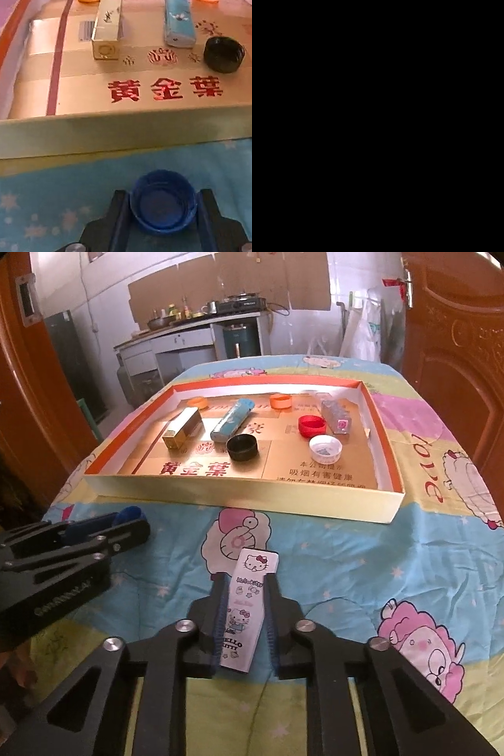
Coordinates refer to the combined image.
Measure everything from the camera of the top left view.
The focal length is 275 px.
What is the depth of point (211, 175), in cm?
14.4
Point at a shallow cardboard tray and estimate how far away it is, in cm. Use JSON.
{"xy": [167, 127], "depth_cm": 13.7}
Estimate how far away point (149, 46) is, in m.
0.204
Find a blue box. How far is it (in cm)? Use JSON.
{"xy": [178, 22], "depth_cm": 20.5}
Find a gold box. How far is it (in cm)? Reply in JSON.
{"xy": [106, 29], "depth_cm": 18.2}
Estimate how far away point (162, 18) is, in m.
0.229
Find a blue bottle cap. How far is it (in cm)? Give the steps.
Pixel: (163, 207)
Edge pixels: (163, 169), (163, 235)
Span in the image = 235 - 169 = 66 px
Actual span ≈ 3.0 cm
Distance = focal length · actual span / span in the image = 275 · 3.0 / 66 = 12.5 cm
